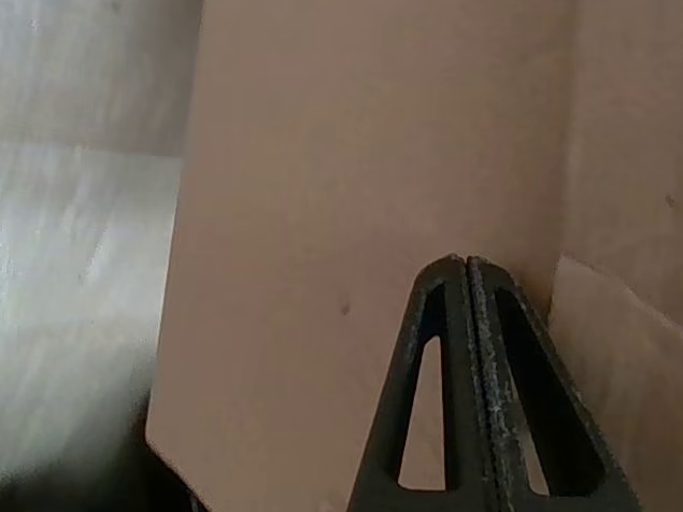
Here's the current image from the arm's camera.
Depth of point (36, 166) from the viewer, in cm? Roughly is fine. 29
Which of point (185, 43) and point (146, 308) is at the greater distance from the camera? point (146, 308)
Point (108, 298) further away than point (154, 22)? Yep
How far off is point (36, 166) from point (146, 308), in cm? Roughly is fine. 12
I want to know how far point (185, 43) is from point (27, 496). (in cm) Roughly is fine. 31
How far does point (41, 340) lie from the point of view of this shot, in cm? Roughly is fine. 36
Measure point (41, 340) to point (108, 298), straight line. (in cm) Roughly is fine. 4
